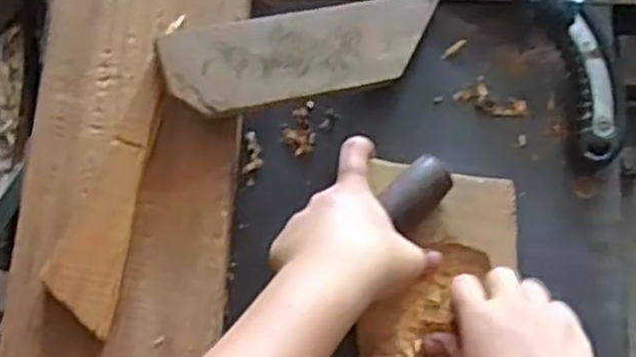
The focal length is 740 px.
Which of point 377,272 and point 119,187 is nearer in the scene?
point 377,272

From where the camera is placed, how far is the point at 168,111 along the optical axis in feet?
1.690

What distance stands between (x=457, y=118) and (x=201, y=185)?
0.205 meters

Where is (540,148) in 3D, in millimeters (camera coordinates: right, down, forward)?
(173, -23, 571)

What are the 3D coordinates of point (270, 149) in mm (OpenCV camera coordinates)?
(-36, -22, 564)

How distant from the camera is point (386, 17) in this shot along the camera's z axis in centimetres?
55.4

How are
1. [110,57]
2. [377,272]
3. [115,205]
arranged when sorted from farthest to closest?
[110,57] > [115,205] > [377,272]

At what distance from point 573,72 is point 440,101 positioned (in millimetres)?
103

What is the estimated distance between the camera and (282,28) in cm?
52.7

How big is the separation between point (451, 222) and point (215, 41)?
0.209 metres

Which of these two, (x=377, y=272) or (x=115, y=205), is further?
(x=115, y=205)

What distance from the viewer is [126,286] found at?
1.638 ft

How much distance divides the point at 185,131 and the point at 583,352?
29.7 centimetres

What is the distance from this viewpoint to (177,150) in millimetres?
516

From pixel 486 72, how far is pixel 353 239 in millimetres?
212

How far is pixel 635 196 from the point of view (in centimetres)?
61.6

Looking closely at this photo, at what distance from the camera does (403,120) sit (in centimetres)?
56.9

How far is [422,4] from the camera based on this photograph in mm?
566

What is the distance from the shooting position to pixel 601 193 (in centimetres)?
55.5

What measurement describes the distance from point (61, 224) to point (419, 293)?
9.94 inches

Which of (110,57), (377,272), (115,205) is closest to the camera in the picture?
(377,272)

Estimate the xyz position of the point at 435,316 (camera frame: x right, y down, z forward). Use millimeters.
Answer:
(84, 98, 521)

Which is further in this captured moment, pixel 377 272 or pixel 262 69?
pixel 262 69
